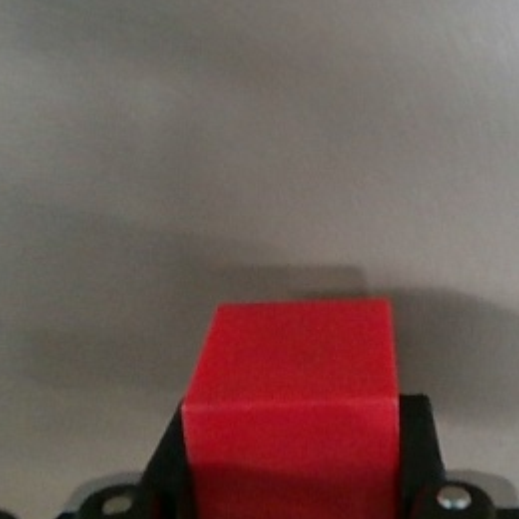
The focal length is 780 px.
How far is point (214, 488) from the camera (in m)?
0.12
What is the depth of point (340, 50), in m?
0.16
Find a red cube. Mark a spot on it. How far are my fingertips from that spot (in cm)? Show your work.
Where the fingertips would meet: at (305, 436), depth: about 16.4 cm
Red cube: at (292, 420), depth: about 12.1 cm
Forward = object depth - fingertip depth = 12.1 - 16.4 = -4.3 cm
Right of the fingertips: about 0.1 cm
Down from the fingertips: about -1.8 cm
Total distance = sqrt(forward^2 + right^2 + down^2) = sqrt((-4.3)^2 + 0.1^2 + (-1.8)^2) = 4.7 cm
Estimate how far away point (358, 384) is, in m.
0.13
